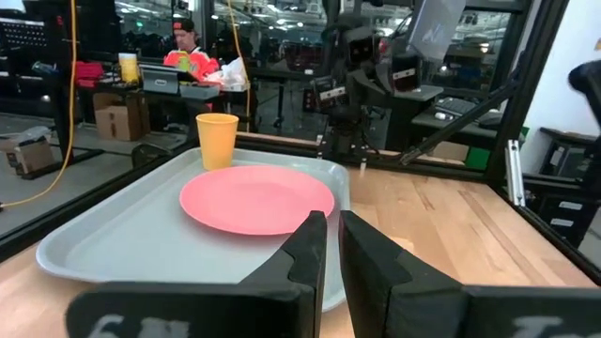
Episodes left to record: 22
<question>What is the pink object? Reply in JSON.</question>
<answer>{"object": "plate"}</answer>
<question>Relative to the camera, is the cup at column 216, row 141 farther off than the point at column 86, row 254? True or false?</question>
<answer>True.</answer>
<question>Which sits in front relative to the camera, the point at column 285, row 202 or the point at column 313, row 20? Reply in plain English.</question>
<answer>In this photo, of the point at column 285, row 202 and the point at column 313, row 20, the one closer to the camera is the point at column 285, row 202.</answer>
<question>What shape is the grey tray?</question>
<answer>The tray is rectangular with rounded corners.</answer>
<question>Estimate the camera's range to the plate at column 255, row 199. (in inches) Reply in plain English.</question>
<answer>In this image, the depth of the plate at column 255, row 199 is roughly 20.3 inches.</answer>
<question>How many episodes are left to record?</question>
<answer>There are 22 episodes left to record.</answer>
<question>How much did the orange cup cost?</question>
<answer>Can't tell from the photo.</answer>
